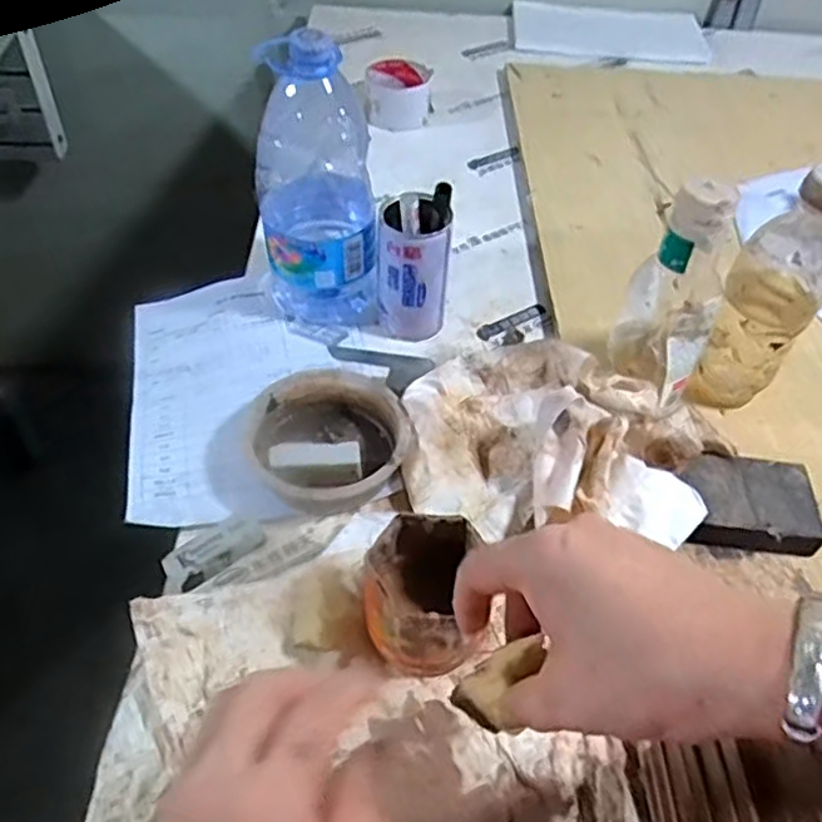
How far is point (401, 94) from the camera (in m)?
0.970
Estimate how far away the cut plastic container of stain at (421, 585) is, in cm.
50.3
